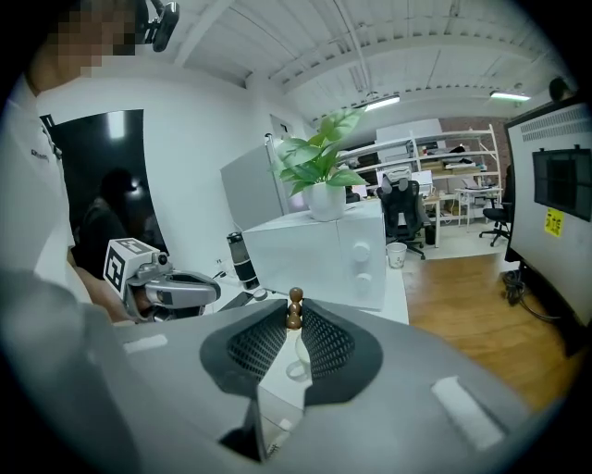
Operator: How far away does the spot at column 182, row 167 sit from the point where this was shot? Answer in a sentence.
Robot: The spot at column 182, row 167 is at a depth of 794 mm.
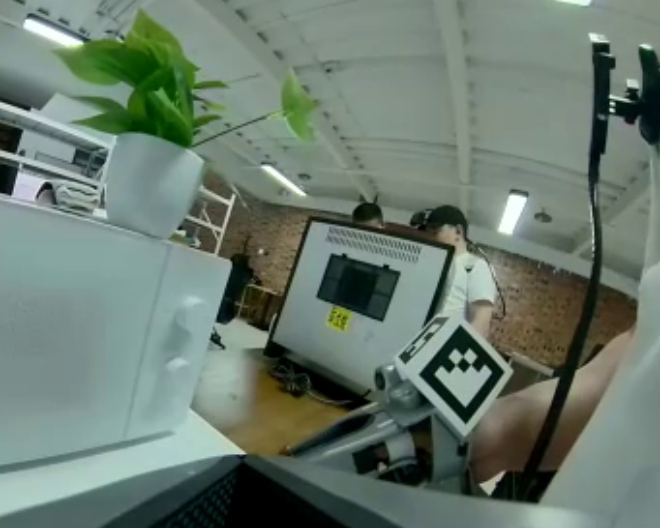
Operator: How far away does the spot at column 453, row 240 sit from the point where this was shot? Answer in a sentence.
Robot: The spot at column 453, row 240 is at a depth of 1508 mm.
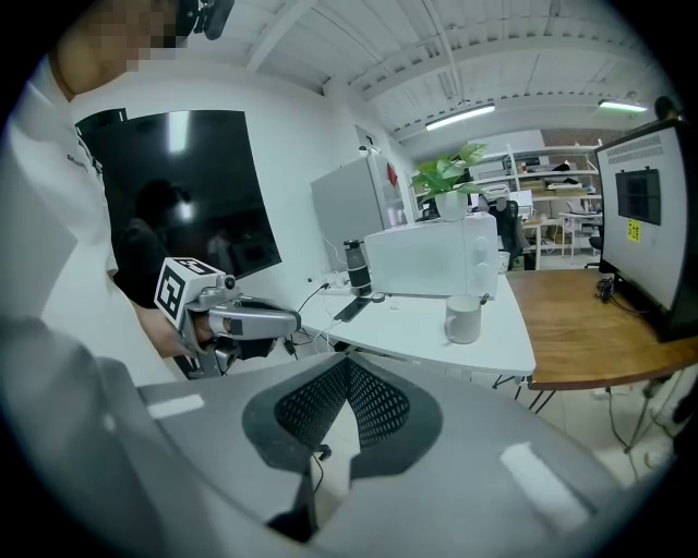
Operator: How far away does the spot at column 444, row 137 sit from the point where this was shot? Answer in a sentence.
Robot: The spot at column 444, row 137 is at a depth of 2802 mm.
